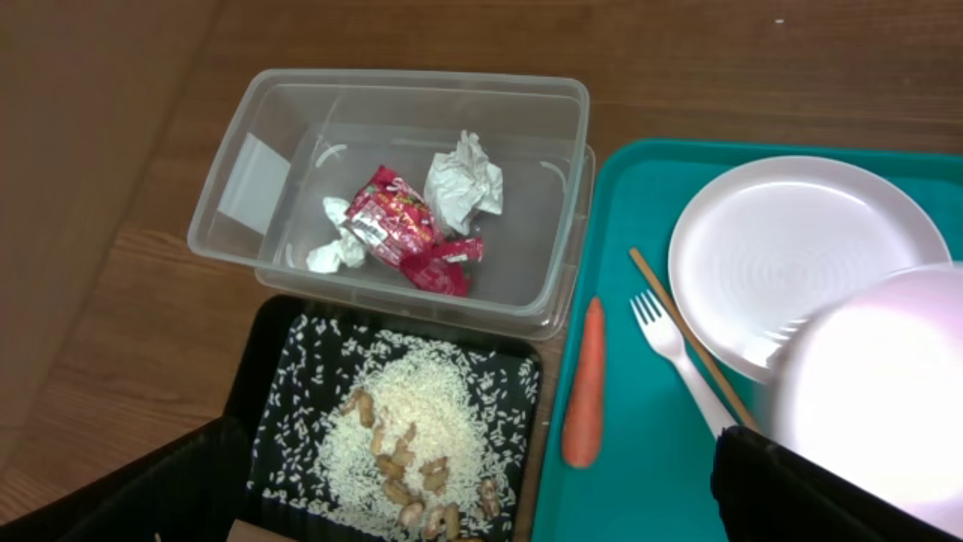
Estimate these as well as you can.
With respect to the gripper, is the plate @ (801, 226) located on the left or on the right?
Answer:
right
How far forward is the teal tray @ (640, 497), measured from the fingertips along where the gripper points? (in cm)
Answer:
17.8 cm
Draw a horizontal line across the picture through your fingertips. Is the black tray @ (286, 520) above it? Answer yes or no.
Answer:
no
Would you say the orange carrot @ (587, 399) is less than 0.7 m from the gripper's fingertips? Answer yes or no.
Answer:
yes
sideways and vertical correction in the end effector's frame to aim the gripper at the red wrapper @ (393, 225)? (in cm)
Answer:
7.8 cm to the left, 7.7 cm down
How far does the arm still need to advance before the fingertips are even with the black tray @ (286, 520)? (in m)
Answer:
0.210 m
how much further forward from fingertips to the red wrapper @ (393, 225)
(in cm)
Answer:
32.7 cm
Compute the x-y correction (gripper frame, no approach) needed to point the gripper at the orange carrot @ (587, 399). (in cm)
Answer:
7.9 cm to the right, 17.6 cm down
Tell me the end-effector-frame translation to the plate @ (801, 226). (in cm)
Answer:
25.2 cm to the right, 6.4 cm down, 29.1 cm forward
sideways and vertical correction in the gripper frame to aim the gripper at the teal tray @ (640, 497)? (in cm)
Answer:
11.6 cm to the right, 23.4 cm down
